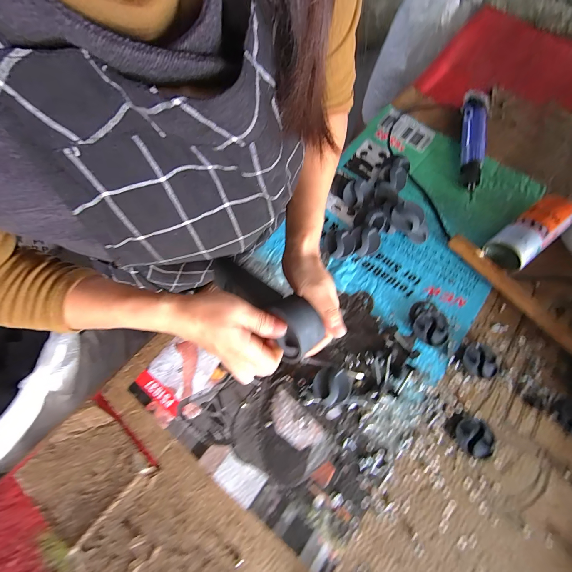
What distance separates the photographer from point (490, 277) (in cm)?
47.8

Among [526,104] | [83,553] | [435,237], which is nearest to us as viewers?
[83,553]

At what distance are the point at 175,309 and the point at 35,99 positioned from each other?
0.555 ft

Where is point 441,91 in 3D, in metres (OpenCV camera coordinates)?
(0.382, -0.477, 0.672)

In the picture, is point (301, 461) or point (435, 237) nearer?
point (301, 461)

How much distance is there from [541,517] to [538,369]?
0.674ft

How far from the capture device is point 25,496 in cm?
39.1

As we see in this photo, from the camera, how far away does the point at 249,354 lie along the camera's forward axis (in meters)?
0.268

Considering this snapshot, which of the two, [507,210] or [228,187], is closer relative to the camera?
[228,187]

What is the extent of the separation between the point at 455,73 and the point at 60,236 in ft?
3.014

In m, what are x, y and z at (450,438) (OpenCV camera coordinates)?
(0.250, 0.232, 0.416)

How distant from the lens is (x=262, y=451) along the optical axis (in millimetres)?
407

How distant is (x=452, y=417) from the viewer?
1.402 feet

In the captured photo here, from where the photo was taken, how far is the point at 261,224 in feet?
0.870

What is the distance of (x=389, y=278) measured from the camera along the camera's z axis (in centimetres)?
50.1

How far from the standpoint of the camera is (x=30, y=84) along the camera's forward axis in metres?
0.127

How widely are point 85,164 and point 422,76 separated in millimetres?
857

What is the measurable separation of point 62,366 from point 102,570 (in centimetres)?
28.5

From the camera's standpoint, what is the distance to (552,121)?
632 mm

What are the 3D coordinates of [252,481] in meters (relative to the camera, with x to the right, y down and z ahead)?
(-0.047, 0.280, 0.393)

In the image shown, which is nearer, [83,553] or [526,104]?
[83,553]

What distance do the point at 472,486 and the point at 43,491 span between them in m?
0.618

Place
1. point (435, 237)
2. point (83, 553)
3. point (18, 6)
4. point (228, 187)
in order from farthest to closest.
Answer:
point (435, 237) > point (83, 553) > point (228, 187) > point (18, 6)
